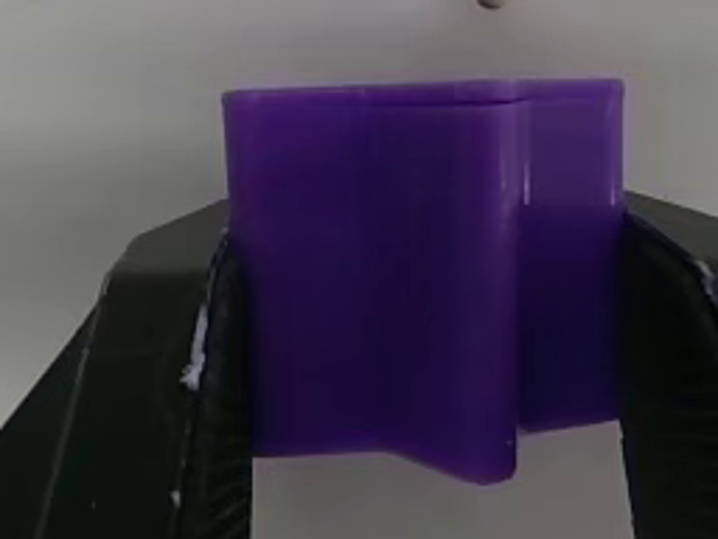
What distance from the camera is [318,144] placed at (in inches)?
3.40

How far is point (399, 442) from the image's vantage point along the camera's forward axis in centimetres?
8.9

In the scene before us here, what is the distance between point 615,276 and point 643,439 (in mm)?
13

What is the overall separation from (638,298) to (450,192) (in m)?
0.02

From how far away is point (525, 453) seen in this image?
4.06 inches

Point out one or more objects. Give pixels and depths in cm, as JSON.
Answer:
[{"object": "purple block", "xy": [391, 276], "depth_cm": 8.7}]

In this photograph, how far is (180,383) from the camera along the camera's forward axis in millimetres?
69

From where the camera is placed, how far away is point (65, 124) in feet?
0.34

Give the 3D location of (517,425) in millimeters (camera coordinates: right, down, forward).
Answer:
(13, 12, 90)

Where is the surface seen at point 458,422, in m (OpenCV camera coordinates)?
(0.008, 0.011, 0.086)

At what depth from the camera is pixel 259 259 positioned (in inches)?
3.45

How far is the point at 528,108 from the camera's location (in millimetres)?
84

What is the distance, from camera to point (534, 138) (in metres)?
0.09
